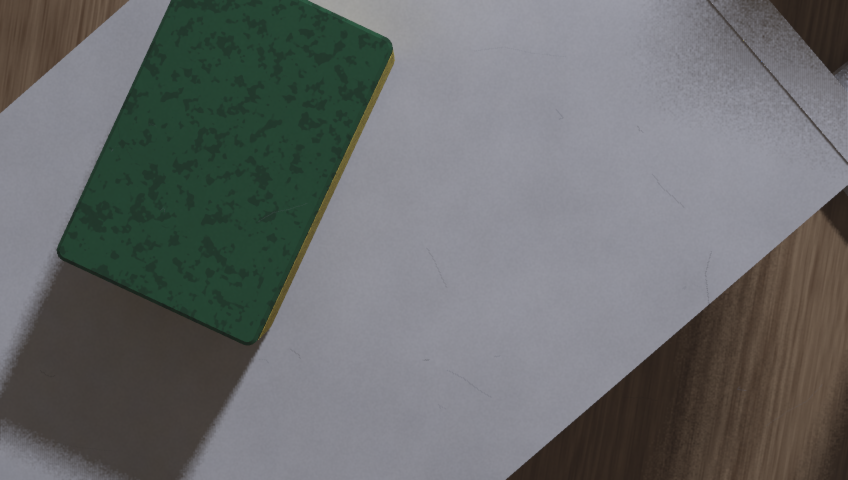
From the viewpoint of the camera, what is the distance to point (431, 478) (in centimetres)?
41.8

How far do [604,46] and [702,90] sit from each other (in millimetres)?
30

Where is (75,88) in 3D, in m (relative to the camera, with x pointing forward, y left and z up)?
(0.414, 0.097, 0.042)

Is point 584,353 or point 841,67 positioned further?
point 841,67

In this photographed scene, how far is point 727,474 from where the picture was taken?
610 mm

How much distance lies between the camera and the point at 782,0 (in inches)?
23.73

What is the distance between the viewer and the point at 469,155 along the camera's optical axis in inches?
16.34

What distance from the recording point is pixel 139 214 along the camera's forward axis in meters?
0.376

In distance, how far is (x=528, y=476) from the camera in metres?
0.609

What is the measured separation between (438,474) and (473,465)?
10 mm

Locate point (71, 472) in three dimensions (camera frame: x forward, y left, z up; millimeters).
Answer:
(418, 99, -66)

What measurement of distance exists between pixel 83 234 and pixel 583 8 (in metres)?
0.150

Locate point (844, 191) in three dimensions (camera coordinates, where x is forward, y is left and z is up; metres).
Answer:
(0.603, -0.171, 0.020)

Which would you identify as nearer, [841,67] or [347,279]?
[347,279]

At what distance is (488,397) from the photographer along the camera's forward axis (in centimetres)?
41.8

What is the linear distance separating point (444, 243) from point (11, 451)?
13.5cm

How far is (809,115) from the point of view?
1.360 feet

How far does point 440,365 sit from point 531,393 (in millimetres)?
27

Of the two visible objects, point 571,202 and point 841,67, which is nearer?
point 571,202

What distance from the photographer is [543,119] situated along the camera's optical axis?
0.415 metres

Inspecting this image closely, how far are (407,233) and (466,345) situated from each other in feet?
0.117
